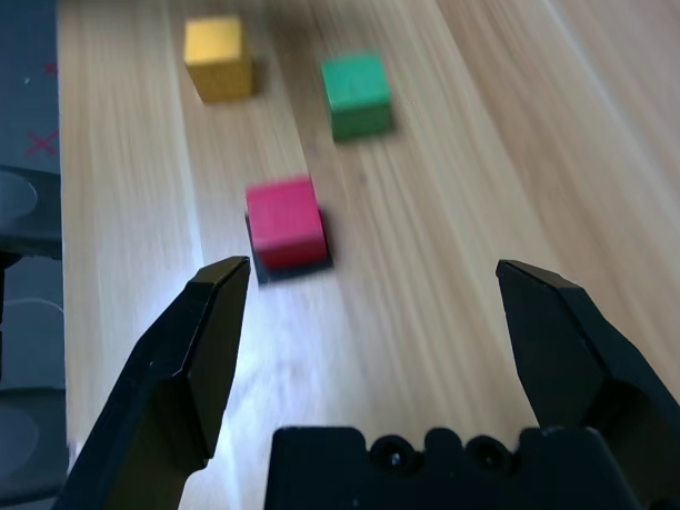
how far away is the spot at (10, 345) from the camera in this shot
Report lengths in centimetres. 95 cm or so.
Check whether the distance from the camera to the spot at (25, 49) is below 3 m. Yes
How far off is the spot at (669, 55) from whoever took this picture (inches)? 12 in, roughly.
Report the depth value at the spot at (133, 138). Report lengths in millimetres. It's roughly 306 mm from the lens.
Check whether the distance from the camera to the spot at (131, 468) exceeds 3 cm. Yes
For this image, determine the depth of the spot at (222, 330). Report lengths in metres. Looks like 0.10 m.
